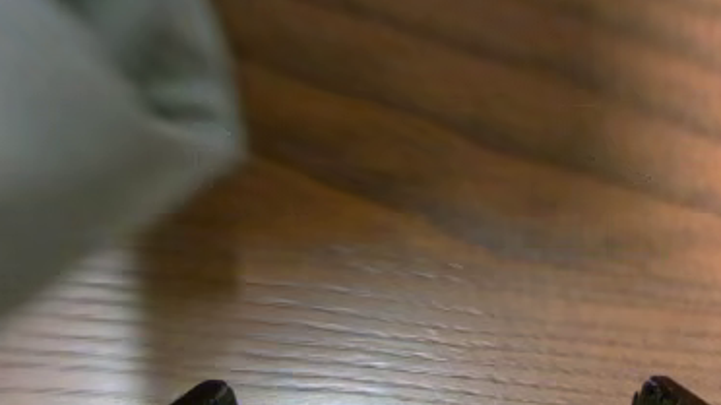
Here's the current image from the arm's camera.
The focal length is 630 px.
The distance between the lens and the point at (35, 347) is twelve centimetres.
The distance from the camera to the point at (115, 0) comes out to eleven centimetres.
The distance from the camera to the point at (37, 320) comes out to twelve centimetres.
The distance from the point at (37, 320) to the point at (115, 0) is six centimetres.
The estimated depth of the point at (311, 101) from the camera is eleven centimetres.
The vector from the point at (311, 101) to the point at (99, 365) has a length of six centimetres.
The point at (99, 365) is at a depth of twelve centimetres.
